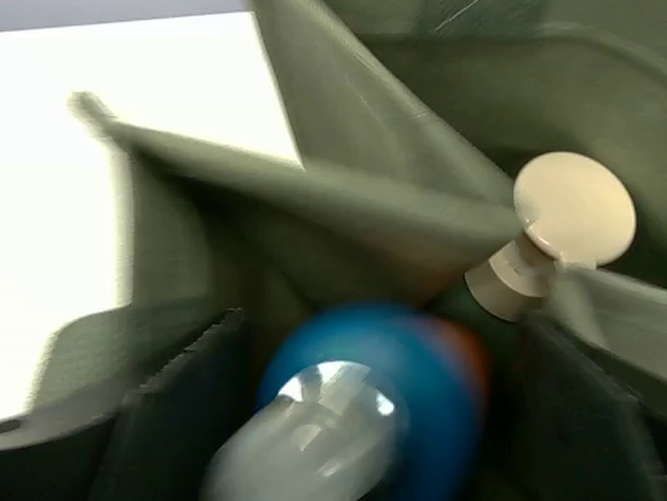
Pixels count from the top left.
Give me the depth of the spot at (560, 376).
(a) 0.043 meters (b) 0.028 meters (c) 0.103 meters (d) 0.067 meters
(c) 0.103 meters
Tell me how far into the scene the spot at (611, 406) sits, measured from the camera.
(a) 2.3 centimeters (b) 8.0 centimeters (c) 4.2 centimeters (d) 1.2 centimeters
(b) 8.0 centimeters
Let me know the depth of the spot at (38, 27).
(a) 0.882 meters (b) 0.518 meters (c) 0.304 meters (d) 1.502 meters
(b) 0.518 meters
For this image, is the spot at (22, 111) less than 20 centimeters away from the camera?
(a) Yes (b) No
(b) No
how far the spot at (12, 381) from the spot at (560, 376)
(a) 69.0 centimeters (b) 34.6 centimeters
(b) 34.6 centimeters
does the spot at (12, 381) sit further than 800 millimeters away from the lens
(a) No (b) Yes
(a) No
